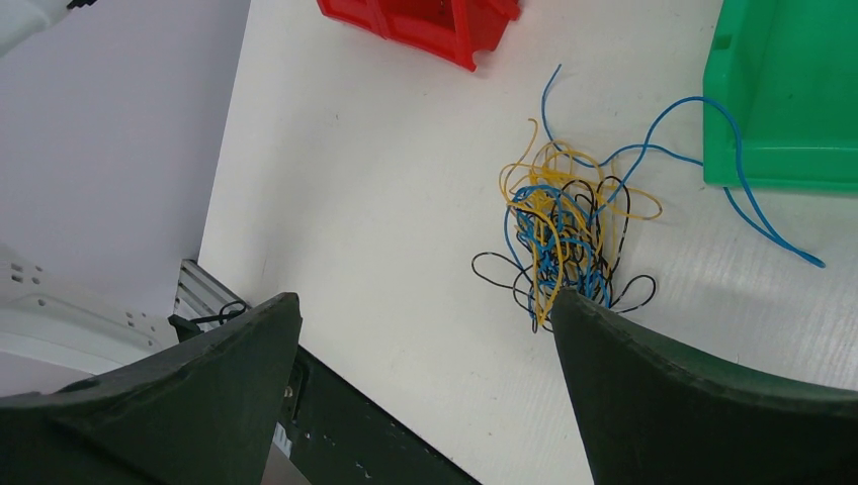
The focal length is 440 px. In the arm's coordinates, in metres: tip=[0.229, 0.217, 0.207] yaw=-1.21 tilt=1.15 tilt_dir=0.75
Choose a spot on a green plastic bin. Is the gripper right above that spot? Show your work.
Green plastic bin: at (781, 68)
Where the gripper would land: (612, 299)
Error right in the picture ≈ 0.100 m
Error up in the picture ≈ 0.130 m
Picture right, in the arm's axes = (cos(yaw), sin(yaw)) = (cos(-1.21), sin(-1.21)) = (0.353, -0.936)
Picture up, in the arm's axes = (-sin(yaw), cos(yaw)) = (0.936, 0.353)
Move = error right * picture right + error up * picture up = 0.100 * (0.353, -0.936) + 0.130 * (0.936, 0.353) = (0.157, -0.048) m
Goal = tip + move = (0.229, 0.217) + (0.157, -0.048) = (0.386, 0.169) m
Distance to move = sqrt(0.157^2 + (-0.048)^2) = 0.164 m
Lined up (within 0.02 m)? 0.164 >= 0.02, so no
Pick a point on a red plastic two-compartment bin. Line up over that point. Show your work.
Red plastic two-compartment bin: at (448, 35)
Where the gripper would land: (612, 299)
Error right in the picture ≈ -0.102 m
Error up in the picture ≈ 0.211 m
Picture right, in the arm's axes = (cos(yaw), sin(yaw)) = (cos(-1.21), sin(-1.21)) = (0.353, -0.936)
Picture up, in the arm's axes = (-sin(yaw), cos(yaw)) = (0.936, 0.353)
Move = error right * picture right + error up * picture up = -0.102 * (0.353, -0.936) + 0.211 * (0.936, 0.353) = (0.161, 0.170) m
Goal = tip + move = (0.229, 0.217) + (0.161, 0.170) = (0.390, 0.387) m
Distance to move = sqrt(0.161^2 + 0.170^2) = 0.234 m
Already lined up (within 0.02 m)? 0.234 >= 0.02, so no
